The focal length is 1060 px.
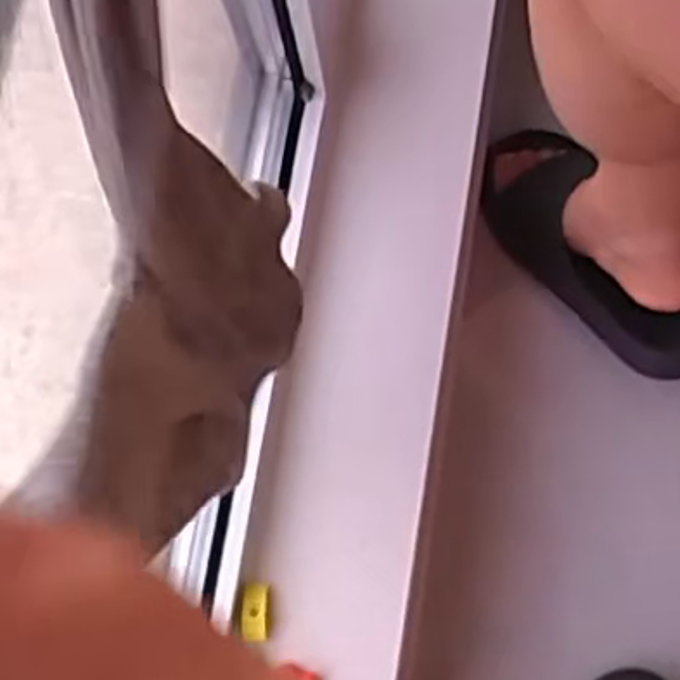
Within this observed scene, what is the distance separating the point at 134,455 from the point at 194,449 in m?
0.06

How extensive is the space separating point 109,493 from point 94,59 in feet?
0.50

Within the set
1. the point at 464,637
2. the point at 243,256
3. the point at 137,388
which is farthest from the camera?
the point at 464,637

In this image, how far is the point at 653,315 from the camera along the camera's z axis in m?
0.84

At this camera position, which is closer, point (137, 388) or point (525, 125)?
point (137, 388)

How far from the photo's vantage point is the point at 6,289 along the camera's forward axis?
847 millimetres

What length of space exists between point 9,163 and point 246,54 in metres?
0.22

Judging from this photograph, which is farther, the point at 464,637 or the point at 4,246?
the point at 464,637

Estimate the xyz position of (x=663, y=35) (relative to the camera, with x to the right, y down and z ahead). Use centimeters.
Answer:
(15.4, -14.5, 50.2)

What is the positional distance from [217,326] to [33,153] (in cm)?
41.4

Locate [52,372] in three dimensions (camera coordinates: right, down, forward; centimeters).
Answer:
(-21.2, 2.5, 81.0)

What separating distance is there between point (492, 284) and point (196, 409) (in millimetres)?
831

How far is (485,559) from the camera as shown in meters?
1.20

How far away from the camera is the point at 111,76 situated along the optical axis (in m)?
0.36

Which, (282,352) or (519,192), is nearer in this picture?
(282,352)

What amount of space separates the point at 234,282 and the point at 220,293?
1.7 centimetres

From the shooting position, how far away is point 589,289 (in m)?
0.89

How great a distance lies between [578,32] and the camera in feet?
1.76

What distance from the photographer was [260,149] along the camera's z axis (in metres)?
0.80

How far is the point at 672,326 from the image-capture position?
829 mm

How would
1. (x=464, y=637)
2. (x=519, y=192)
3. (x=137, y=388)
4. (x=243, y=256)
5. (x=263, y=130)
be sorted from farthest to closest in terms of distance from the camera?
(x=464, y=637) > (x=519, y=192) > (x=263, y=130) > (x=243, y=256) > (x=137, y=388)

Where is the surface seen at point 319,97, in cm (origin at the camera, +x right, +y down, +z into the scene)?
(-1.4, -17.5, 78.5)

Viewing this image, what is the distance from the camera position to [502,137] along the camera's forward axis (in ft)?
3.17
